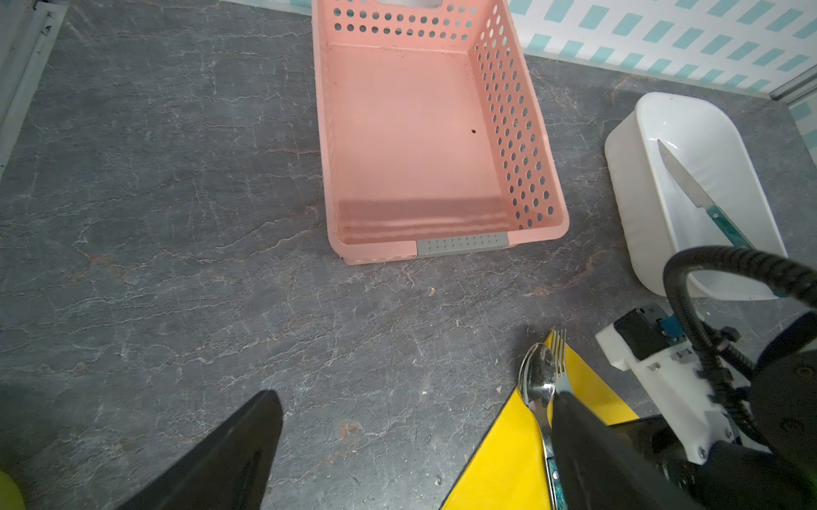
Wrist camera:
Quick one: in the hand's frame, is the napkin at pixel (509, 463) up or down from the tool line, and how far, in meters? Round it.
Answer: 0.20m down
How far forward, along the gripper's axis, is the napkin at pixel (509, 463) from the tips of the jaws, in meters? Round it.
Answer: Roughly 0.09m
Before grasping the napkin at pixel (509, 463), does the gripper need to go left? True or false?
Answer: False
